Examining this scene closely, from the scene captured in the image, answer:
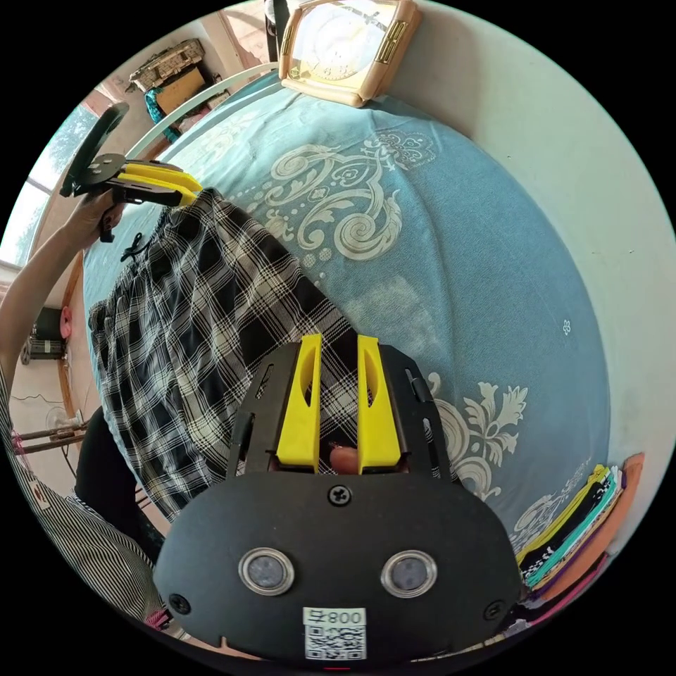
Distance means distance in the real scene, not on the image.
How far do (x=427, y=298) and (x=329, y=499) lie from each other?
19.9 centimetres

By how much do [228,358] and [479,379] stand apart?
0.915 ft

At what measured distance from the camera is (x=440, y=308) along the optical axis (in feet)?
0.622

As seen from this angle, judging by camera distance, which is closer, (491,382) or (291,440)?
(291,440)

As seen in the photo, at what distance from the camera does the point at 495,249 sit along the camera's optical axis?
0.613ft

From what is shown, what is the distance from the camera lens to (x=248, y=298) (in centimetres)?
20.5

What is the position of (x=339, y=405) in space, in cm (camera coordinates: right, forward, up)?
(0.3, 19.3, -5.9)

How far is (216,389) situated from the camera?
20.1cm

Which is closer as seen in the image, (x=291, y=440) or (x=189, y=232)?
(x=291, y=440)

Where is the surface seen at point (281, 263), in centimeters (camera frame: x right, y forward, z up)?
(-6.2, 20.8, 9.3)

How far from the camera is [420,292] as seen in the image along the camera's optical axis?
0.193 metres

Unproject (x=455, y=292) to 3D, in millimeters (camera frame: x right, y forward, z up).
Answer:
(129, 189, 58)

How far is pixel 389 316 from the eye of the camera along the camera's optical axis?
7.70 inches

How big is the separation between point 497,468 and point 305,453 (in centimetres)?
27.2

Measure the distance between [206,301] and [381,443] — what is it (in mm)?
244

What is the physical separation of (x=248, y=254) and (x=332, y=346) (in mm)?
149

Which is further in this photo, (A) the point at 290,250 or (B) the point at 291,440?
(A) the point at 290,250

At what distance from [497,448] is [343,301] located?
0.849ft

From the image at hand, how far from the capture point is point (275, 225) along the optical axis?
8.58 inches

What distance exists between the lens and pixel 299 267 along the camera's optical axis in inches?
8.33

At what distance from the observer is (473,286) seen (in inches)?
7.40
